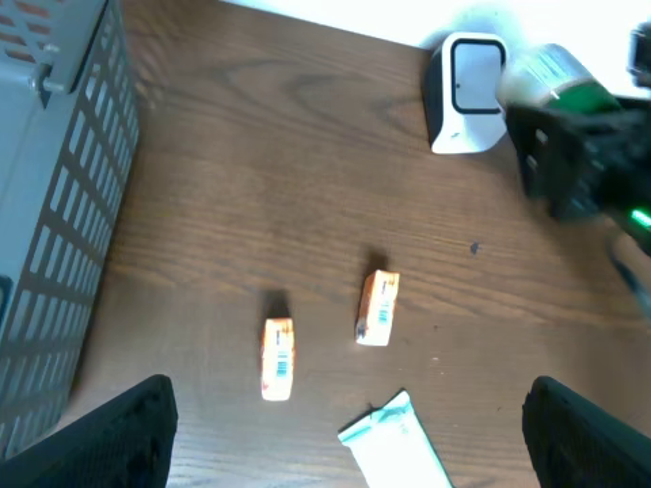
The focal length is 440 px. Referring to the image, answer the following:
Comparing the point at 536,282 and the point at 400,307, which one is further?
the point at 536,282

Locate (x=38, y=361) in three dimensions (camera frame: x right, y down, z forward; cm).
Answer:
(-18.2, 7.5, 28.7)

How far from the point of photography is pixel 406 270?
1.692 feet

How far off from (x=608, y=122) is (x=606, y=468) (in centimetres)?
26.8

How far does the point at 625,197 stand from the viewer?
0.841 feet

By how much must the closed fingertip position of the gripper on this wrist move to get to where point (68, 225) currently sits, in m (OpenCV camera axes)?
(-0.170, -0.046, 0.197)

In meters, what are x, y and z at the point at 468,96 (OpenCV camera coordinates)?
(0.167, -0.171, 0.503)

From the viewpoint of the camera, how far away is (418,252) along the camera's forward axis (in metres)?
0.523

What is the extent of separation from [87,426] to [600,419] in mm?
83

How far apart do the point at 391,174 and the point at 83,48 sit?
353 mm

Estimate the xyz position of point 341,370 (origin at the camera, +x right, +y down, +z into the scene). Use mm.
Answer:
(18, 137, 476)

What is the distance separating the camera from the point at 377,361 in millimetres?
486

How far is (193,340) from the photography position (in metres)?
0.454

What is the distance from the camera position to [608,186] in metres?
0.267

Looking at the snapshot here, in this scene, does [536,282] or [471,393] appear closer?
[471,393]

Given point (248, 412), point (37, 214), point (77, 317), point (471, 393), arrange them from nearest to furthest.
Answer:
1. point (37, 214)
2. point (77, 317)
3. point (248, 412)
4. point (471, 393)

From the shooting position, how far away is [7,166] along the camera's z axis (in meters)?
0.453

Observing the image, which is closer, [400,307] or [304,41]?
[400,307]

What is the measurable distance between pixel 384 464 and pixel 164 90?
477mm

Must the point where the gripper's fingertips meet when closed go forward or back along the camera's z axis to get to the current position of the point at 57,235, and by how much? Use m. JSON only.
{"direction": "forward", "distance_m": 0.181}

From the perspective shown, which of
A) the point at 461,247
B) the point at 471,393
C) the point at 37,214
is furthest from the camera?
the point at 461,247

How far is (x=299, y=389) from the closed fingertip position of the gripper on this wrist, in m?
0.389

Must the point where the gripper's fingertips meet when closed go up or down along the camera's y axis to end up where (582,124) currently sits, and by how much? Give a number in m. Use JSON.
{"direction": "up", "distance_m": 0.109}

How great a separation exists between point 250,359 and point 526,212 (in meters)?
0.393

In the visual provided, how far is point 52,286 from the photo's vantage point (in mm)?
282

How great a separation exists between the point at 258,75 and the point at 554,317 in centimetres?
47.3

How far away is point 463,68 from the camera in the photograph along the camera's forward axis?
498 millimetres
